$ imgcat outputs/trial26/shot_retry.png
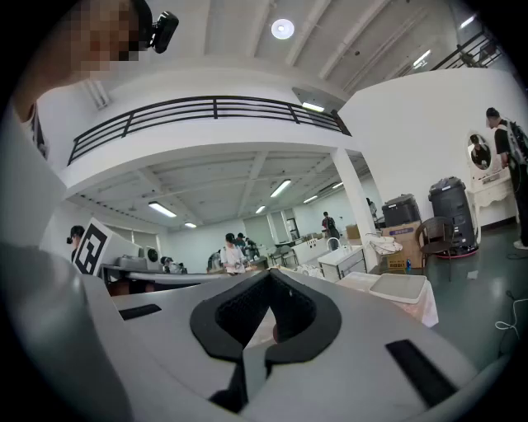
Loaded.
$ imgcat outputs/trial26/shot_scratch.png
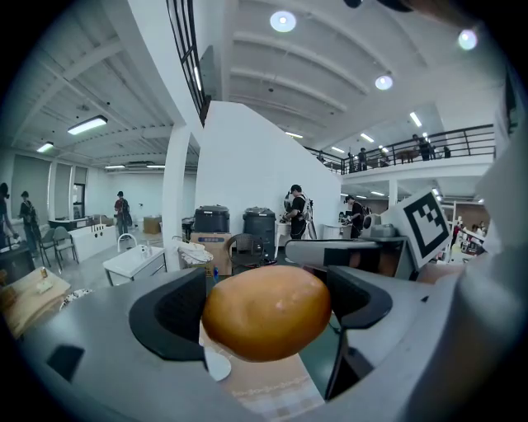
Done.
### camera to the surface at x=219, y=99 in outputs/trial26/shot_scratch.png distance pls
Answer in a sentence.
Along the camera's viewing axis, the surface at x=219, y=99 in outputs/trial26/shot_scratch.png is 346 centimeters out.

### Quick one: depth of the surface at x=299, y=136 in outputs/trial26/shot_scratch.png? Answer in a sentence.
Measured from the camera, the surface at x=299, y=136 in outputs/trial26/shot_scratch.png is 714 centimeters away.

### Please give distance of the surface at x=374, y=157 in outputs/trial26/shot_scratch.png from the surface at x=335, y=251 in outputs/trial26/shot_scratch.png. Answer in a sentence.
The direct distance between the surface at x=374, y=157 in outputs/trial26/shot_scratch.png and the surface at x=335, y=251 in outputs/trial26/shot_scratch.png works out to 650 centimeters.

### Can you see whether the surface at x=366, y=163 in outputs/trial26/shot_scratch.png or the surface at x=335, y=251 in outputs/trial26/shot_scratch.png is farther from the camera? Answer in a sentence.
Comparing the surface at x=335, y=251 in outputs/trial26/shot_scratch.png and the surface at x=366, y=163 in outputs/trial26/shot_scratch.png, the more distant object is the surface at x=366, y=163 in outputs/trial26/shot_scratch.png.

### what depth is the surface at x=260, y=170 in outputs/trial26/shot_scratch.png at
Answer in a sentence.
Seen from the camera, the surface at x=260, y=170 in outputs/trial26/shot_scratch.png lies at a depth of 275 centimeters.

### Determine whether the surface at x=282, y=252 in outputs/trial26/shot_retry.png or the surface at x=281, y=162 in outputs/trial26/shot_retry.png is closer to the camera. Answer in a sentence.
Between the surface at x=282, y=252 in outputs/trial26/shot_retry.png and the surface at x=281, y=162 in outputs/trial26/shot_retry.png, the one closer to the camera is the surface at x=281, y=162 in outputs/trial26/shot_retry.png.

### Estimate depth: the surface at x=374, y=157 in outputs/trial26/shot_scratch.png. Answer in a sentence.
The z-distance from the camera to the surface at x=374, y=157 in outputs/trial26/shot_scratch.png is 415 centimeters.

